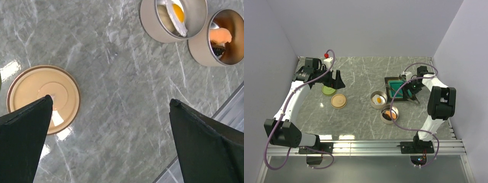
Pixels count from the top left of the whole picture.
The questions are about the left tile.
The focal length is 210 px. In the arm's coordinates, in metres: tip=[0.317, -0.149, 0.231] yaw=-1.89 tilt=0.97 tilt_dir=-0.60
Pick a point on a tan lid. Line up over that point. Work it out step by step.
Tan lid: at (59, 89)
Spot straight below the gripper: (68, 92)
Gap right in the image ~ -0.015 m
Gap up in the image ~ 0.006 m
Image right, in the arm's axes = (cos(yaw), sin(yaw)) = (cos(-1.89), sin(-1.89)) = (-0.314, -0.949)
Image up, in the arm's axes = (-sin(yaw), cos(yaw)) = (0.949, -0.314)
Move = gap right * image right + gap up * image up = -0.015 * (-0.314, -0.949) + 0.006 * (0.949, -0.314) = (0.010, 0.012) m
Target = tip + move = (0.317, -0.149) + (0.010, 0.012) = (0.327, -0.137) m
Distance to move = sqrt(0.010**2 + 0.012**2) = 0.016 m
Lined up to begin with (within 0.02 m)? 0.016 < 0.02, so yes
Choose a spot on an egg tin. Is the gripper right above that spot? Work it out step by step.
Egg tin: at (148, 13)
Spot straight below the gripper: (68, 92)
Gap right in the image ~ 0.134 m
Gap up in the image ~ 0.141 m
Image right, in the arm's axes = (cos(yaw), sin(yaw)) = (cos(-1.89), sin(-1.89)) = (-0.314, -0.949)
Image up, in the arm's axes = (-sin(yaw), cos(yaw)) = (0.949, -0.314)
Move = gap right * image right + gap up * image up = 0.134 * (-0.314, -0.949) + 0.141 * (0.949, -0.314) = (0.092, -0.171) m
Target = tip + move = (0.317, -0.149) + (0.092, -0.171) = (0.409, -0.320) m
Distance to move = sqrt(0.092**2 + (-0.171)**2) = 0.194 m
Lined up (within 0.02 m)? 0.194 >= 0.02, so no
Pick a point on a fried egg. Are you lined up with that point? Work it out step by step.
Fried egg: at (178, 13)
Spot straight below the gripper: (68, 92)
Gap right in the image ~ 0.189 m
Gap up in the image ~ 0.145 m
Image right, in the arm's axes = (cos(yaw), sin(yaw)) = (cos(-1.89), sin(-1.89)) = (-0.314, -0.949)
Image up, in the arm's axes = (-sin(yaw), cos(yaw)) = (0.949, -0.314)
Move = gap right * image right + gap up * image up = 0.189 * (-0.314, -0.949) + 0.145 * (0.949, -0.314) = (0.078, -0.225) m
Target = tip + move = (0.317, -0.149) + (0.078, -0.225) = (0.395, -0.374) m
Distance to move = sqrt(0.078**2 + (-0.225)**2) = 0.238 m
Lined up (within 0.02 m)? 0.238 >= 0.02, so no
